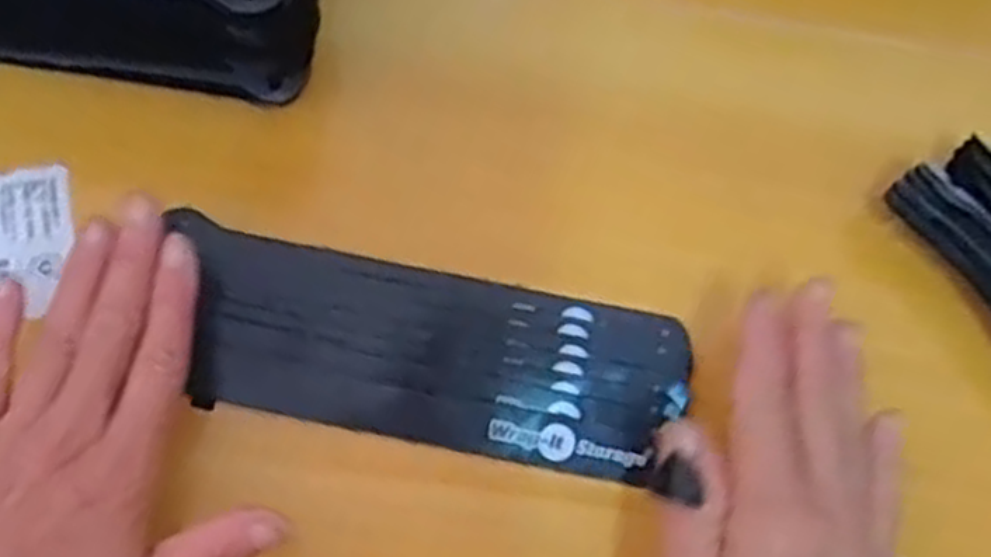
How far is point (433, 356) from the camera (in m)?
0.378
